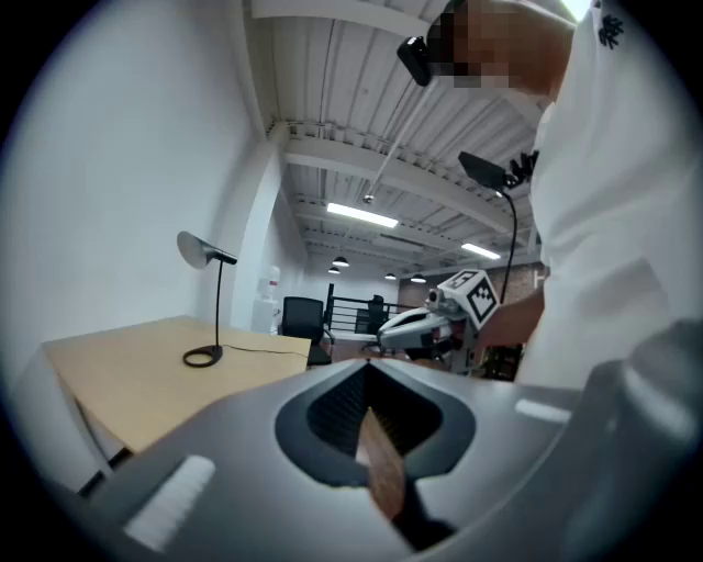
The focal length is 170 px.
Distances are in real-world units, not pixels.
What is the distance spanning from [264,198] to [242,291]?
92.7 centimetres

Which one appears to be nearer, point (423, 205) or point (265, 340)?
point (265, 340)

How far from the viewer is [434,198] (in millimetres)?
1973

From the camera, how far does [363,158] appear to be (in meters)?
1.696

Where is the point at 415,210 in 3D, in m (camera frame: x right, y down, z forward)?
(1.189, -1.335, 2.959)

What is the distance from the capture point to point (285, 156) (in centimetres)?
156.8

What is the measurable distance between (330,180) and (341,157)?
86.7cm

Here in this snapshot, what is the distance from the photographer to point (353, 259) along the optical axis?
453.5 centimetres

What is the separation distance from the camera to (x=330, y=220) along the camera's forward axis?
3.422 metres

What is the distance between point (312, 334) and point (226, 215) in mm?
1379

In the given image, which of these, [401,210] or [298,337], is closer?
[298,337]

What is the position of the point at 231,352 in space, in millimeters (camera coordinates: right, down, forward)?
(-546, 329, 604)

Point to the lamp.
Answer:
(219, 307)

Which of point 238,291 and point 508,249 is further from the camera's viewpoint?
point 508,249

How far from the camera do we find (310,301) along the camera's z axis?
1.717 metres

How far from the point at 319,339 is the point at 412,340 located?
5.184ft

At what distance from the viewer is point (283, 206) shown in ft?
8.708

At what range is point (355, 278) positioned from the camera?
4496mm
